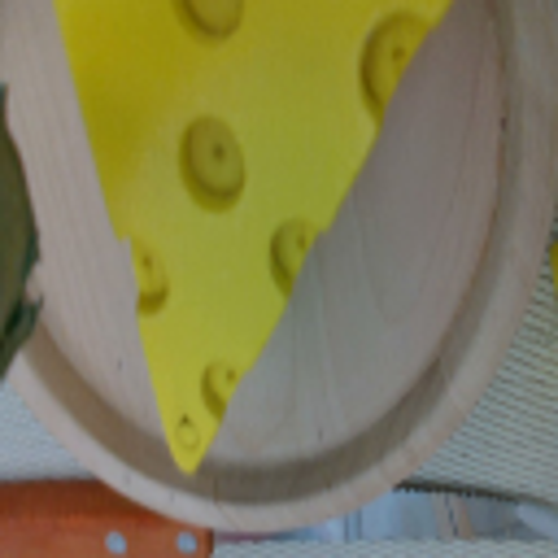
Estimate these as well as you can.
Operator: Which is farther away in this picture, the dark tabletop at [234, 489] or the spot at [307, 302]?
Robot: This image doesn't seem to have a dark tabletop in it.
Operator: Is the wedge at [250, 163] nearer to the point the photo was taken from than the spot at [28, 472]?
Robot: Yep
